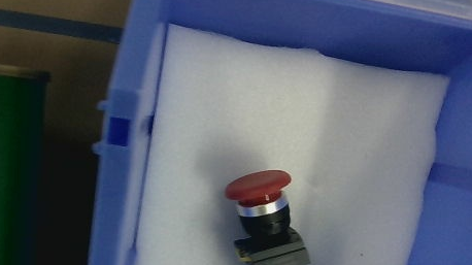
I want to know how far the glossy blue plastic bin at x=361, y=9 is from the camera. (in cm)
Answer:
Its depth is about 24.4 cm.
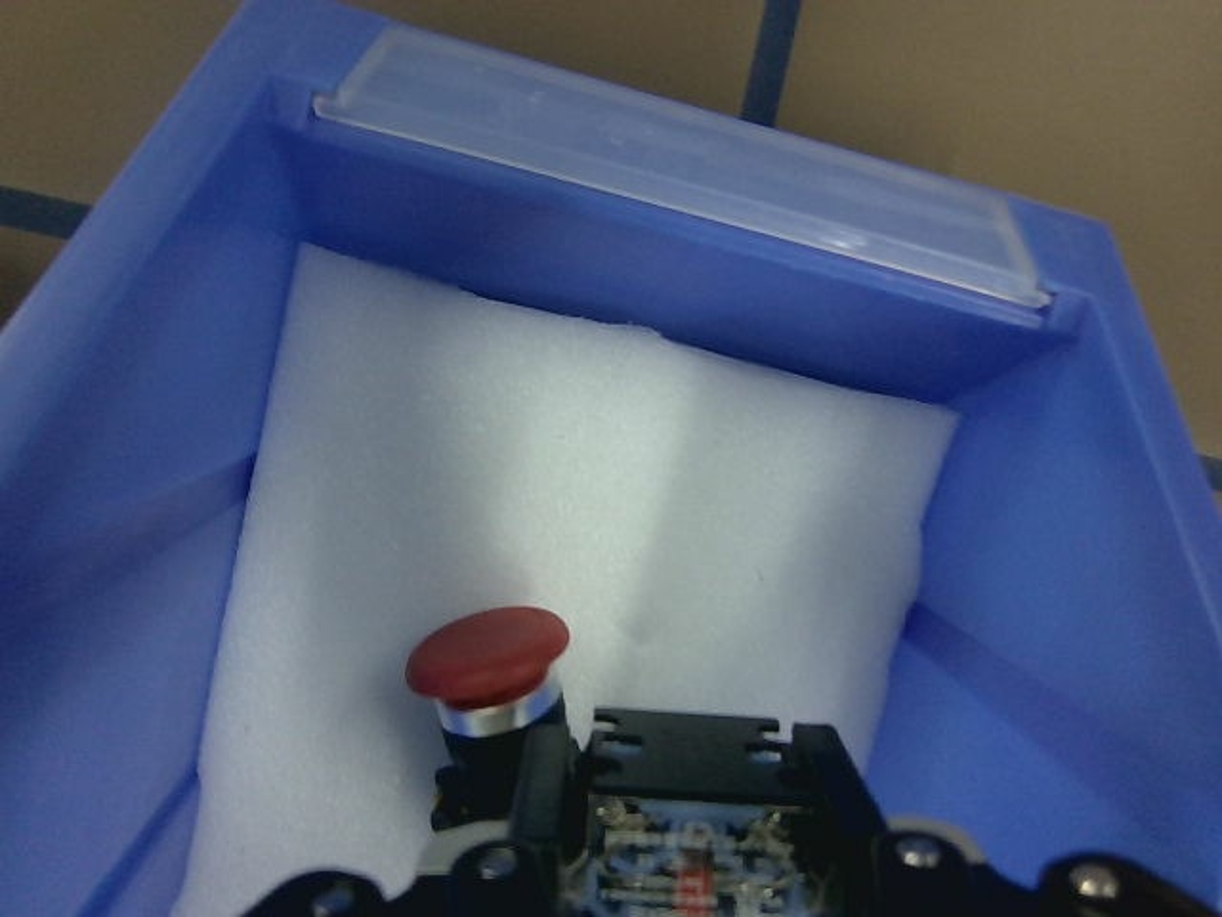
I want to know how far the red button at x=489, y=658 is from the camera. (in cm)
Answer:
Its depth is about 19.8 cm.
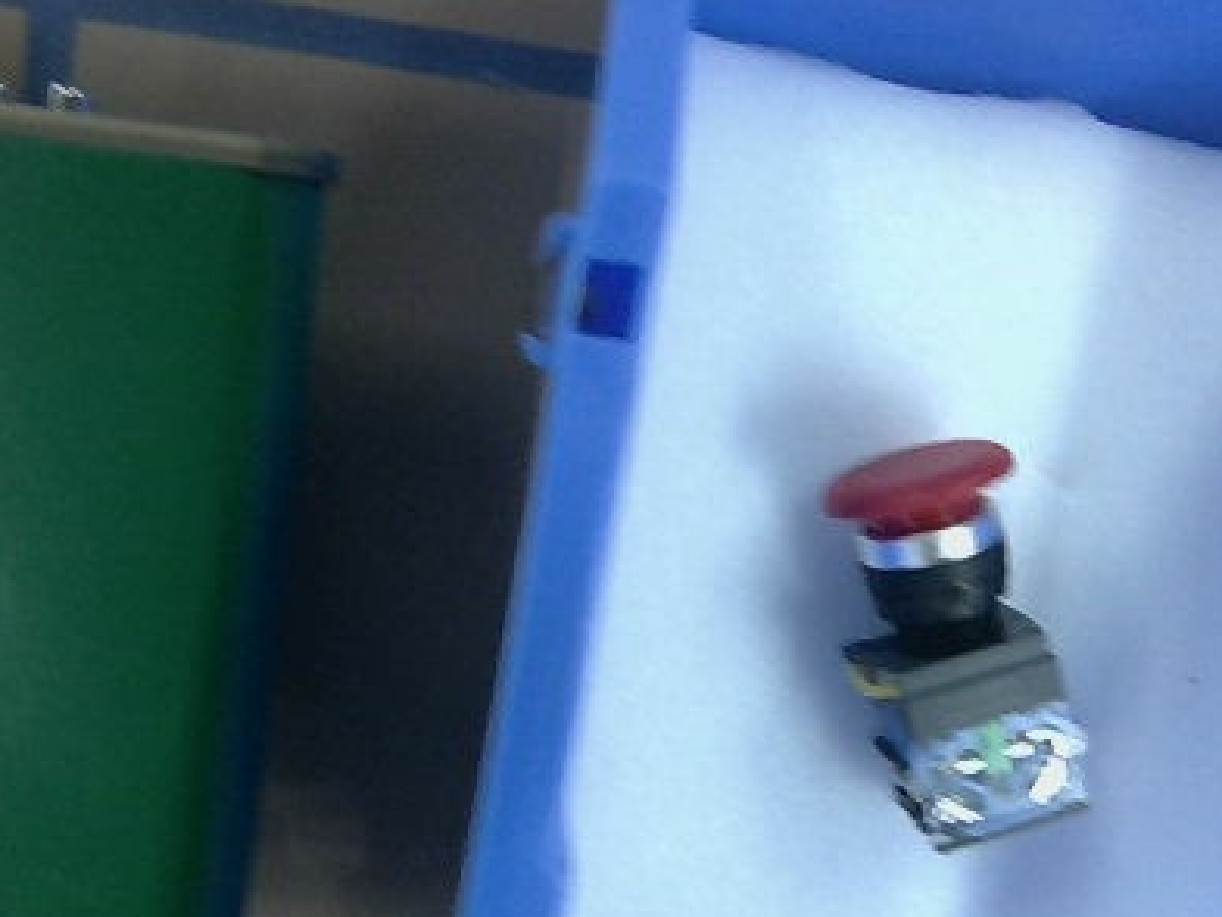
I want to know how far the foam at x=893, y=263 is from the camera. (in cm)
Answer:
Its depth is about 30.3 cm.
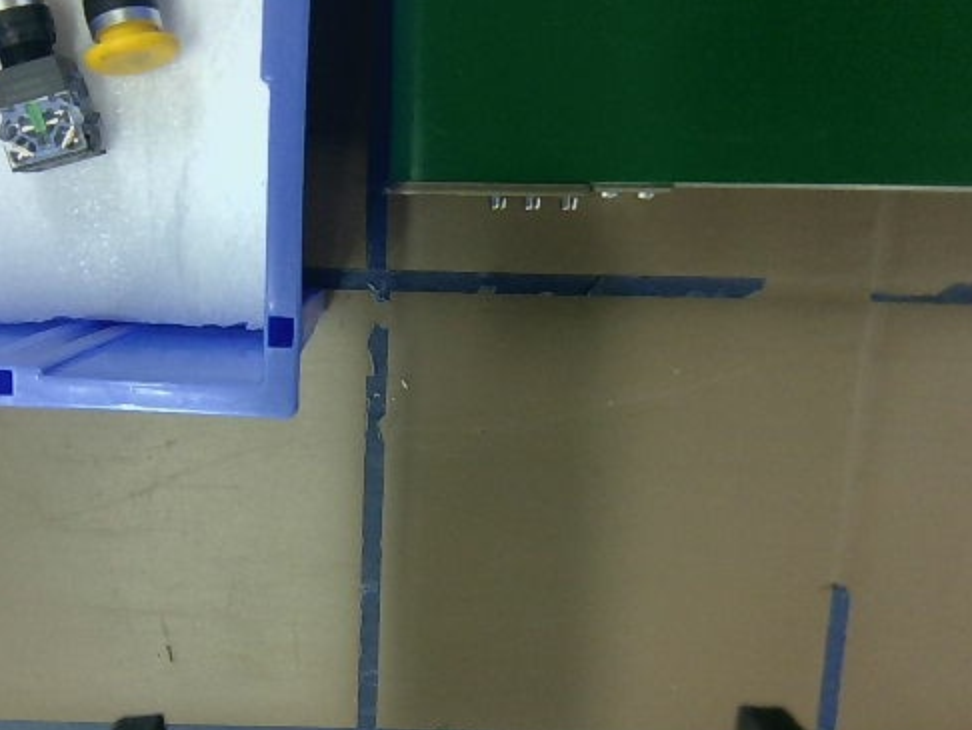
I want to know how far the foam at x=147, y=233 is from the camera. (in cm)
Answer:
Its depth is about 40.1 cm.
